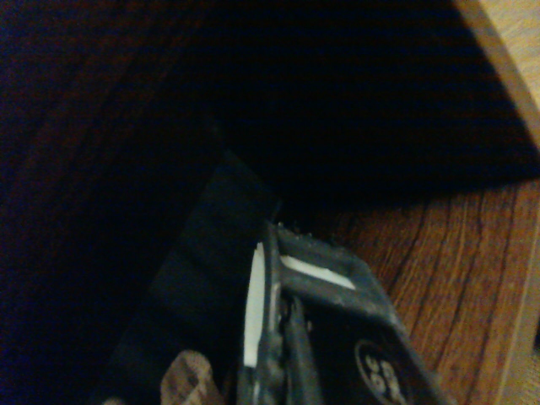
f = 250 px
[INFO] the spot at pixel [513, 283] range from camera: 7 cm.
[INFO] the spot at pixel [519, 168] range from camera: 9 cm.
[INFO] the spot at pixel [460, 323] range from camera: 8 cm.
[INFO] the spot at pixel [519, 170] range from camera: 9 cm.
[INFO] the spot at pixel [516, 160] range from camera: 8 cm.
